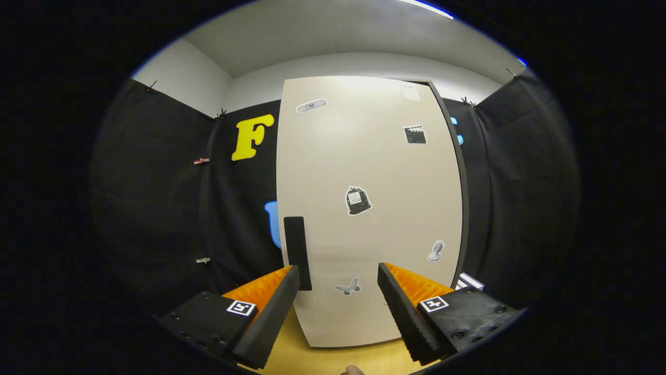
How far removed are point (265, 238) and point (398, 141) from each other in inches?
28.91

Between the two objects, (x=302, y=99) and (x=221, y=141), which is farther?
(x=221, y=141)

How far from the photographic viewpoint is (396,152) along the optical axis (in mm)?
277

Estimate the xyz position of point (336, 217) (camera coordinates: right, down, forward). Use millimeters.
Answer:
(-2, 42, 270)

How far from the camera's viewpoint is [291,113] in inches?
11.12

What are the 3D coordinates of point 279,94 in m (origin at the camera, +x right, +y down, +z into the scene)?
(-0.375, -0.747, 0.881)

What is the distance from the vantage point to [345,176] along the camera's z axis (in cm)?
27.4

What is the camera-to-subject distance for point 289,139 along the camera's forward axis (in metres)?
0.279

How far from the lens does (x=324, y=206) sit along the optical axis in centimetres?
27.1

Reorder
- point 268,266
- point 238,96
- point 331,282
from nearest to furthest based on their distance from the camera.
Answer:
point 331,282 < point 268,266 < point 238,96

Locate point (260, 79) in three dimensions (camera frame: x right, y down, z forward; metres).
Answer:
(-0.594, -1.011, 0.924)

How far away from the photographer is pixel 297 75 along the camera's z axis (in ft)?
2.945

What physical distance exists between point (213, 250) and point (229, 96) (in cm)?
129.8

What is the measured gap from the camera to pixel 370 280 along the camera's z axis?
26.2 cm

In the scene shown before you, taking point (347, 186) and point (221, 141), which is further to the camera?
point (221, 141)

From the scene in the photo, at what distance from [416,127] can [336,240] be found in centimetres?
27.7

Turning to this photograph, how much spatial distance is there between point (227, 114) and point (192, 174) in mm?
508

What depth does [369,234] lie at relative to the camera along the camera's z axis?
26.8cm

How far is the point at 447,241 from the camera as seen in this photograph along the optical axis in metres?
0.264

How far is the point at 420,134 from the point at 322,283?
0.360 m

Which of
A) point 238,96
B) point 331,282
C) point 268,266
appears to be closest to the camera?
point 331,282

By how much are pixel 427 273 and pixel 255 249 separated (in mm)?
768

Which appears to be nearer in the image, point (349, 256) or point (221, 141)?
point (349, 256)
